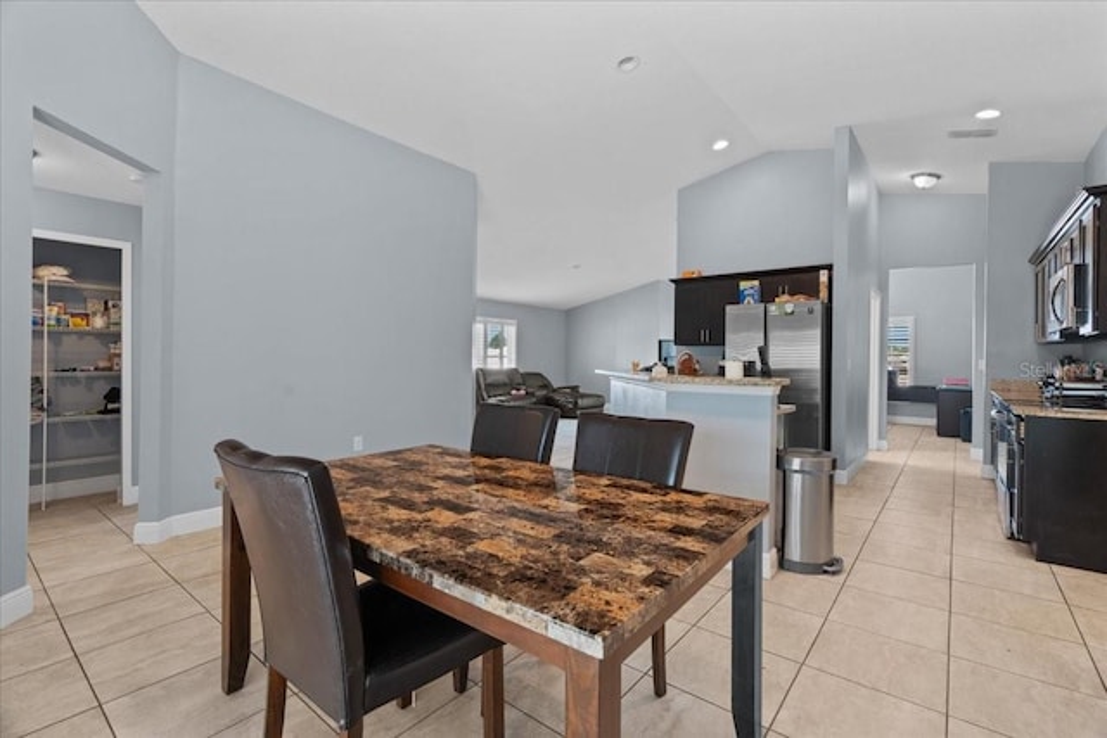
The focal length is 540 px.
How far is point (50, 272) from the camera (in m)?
3.808
